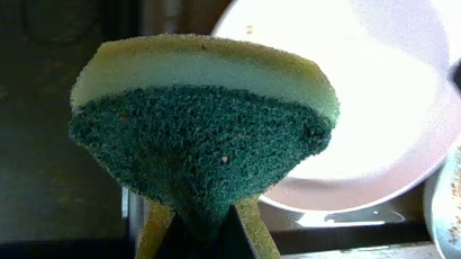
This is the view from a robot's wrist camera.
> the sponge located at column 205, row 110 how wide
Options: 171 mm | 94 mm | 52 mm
52 mm
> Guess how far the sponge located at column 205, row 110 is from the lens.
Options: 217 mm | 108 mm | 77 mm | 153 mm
77 mm
